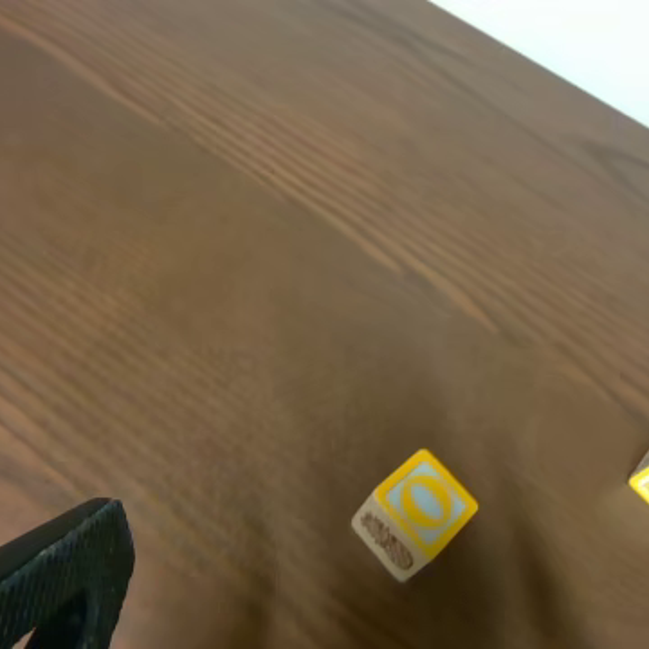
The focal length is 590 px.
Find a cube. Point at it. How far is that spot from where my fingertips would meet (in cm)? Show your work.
Where the fingertips would meet: at (388, 532), depth ≈ 9.5 cm
Cube: at (419, 507), depth ≈ 20.0 cm
Forward = object depth - fingertip depth = 20.0 - 9.5 = 10.5 cm
Right of the fingertips ≈ 1.0 cm
Down from the fingertips ≈ 2.8 cm
Straight-line distance = √(forward² + right² + down²) = √(10.5² + 1.0² + 2.8²) = 10.9 cm
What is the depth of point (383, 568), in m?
0.21
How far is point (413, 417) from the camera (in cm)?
25.9
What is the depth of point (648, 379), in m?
0.33
